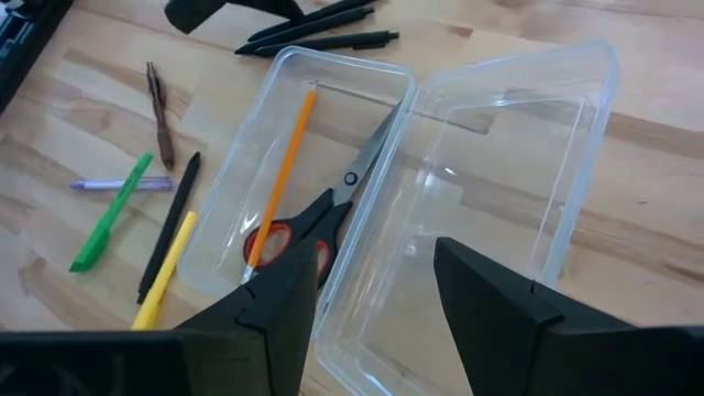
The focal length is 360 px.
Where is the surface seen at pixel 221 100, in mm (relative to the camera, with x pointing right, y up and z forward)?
(-129, 96, 355)

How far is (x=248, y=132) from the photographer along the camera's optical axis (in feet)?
1.097

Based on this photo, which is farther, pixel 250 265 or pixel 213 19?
pixel 213 19

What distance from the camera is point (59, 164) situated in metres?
0.400

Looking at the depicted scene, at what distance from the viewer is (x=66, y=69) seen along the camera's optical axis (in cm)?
44.6

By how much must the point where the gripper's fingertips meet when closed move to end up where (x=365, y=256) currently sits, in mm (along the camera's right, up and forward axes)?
(0, -26, 161)

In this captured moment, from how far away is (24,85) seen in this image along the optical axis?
463mm

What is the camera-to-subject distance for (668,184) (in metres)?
0.227

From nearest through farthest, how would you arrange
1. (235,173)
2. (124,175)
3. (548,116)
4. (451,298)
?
(451,298) < (548,116) < (235,173) < (124,175)

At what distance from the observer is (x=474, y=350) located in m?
0.082

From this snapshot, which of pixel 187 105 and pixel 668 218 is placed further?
pixel 187 105

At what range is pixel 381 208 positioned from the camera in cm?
27.7

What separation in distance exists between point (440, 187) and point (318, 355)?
0.501 feet

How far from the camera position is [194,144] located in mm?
350

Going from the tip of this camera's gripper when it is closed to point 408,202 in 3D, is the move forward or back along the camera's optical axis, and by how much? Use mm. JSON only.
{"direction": "forward", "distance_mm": 163}

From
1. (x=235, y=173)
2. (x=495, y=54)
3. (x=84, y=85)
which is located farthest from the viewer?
(x=84, y=85)

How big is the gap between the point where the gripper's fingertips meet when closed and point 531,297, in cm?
4.8

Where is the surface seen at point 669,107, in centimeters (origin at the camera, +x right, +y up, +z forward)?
(21.4, 6.1, 23.8)

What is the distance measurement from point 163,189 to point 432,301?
26.8 cm

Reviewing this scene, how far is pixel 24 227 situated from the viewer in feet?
1.275

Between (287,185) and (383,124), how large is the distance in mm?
95

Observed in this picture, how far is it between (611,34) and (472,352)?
0.290 meters

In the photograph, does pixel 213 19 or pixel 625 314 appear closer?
pixel 625 314

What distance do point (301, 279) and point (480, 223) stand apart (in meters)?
0.200

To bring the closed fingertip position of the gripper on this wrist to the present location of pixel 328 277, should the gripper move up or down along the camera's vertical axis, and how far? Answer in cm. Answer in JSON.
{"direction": "down", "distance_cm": 3.9}

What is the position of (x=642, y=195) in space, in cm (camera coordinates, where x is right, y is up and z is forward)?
(18.9, 0.1, 22.9)
